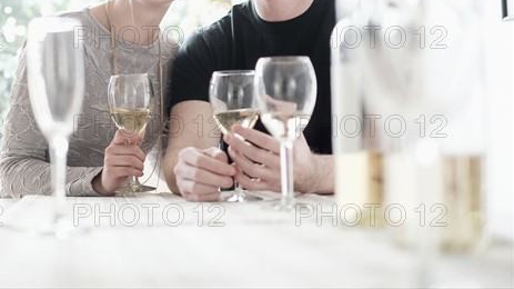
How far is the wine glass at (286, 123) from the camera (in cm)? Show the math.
Edge pixels: (285, 56), (285, 208)
Physical size: about 21.5 cm
Apparent size = 208 - 56 = 152 px
Focal length: about 800 px
Depth = focal length * physical size / apparent size = 800 * 21.5 / 152 = 113.2 cm
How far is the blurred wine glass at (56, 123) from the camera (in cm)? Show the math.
Edge pixels: (53, 16), (63, 236)
Physical size: about 24.2 cm
Apparent size = sqrt((63 - 53)^2 + (236 - 16)^2) = 220 px
Depth = focal length * physical size / apparent size = 800 * 24.2 / 220 = 88.0 cm
